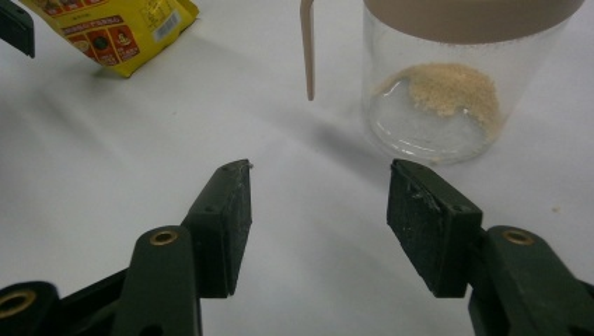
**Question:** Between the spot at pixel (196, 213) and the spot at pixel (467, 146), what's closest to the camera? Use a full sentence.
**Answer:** Measured from the camera, the closer of the spot at pixel (196, 213) and the spot at pixel (467, 146) is the spot at pixel (196, 213).

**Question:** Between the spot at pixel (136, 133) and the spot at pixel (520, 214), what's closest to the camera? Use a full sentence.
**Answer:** Measured from the camera, the closer of the spot at pixel (136, 133) and the spot at pixel (520, 214) is the spot at pixel (520, 214).

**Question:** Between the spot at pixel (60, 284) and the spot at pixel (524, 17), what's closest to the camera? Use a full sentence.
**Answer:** Measured from the camera, the closer of the spot at pixel (60, 284) and the spot at pixel (524, 17) is the spot at pixel (524, 17).

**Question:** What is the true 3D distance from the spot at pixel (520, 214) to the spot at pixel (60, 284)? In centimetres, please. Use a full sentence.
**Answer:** The estimated distance from the spot at pixel (60, 284) to the spot at pixel (520, 214) is 23.7 centimeters.

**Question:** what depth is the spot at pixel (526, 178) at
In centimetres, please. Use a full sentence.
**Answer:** From the viewpoint of this photo, the spot at pixel (526, 178) is 15.1 centimeters away.

